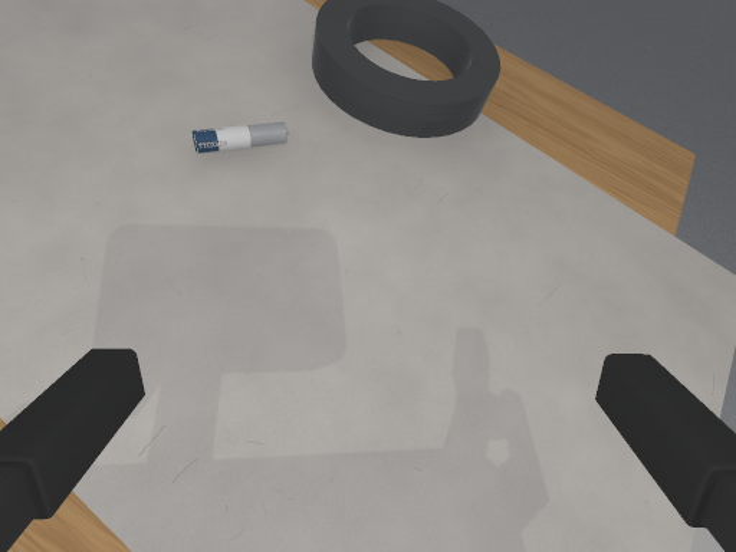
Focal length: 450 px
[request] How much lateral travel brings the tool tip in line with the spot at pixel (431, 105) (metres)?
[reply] Right 0.032 metres
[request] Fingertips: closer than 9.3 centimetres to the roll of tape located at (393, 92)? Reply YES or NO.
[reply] NO
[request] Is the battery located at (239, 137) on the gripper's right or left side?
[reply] Left
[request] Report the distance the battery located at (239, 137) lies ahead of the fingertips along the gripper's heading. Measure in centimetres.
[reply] 13.7 centimetres
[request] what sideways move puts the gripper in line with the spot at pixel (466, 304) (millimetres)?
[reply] Right 43 millimetres
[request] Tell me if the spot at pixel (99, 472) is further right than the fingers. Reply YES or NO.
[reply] NO
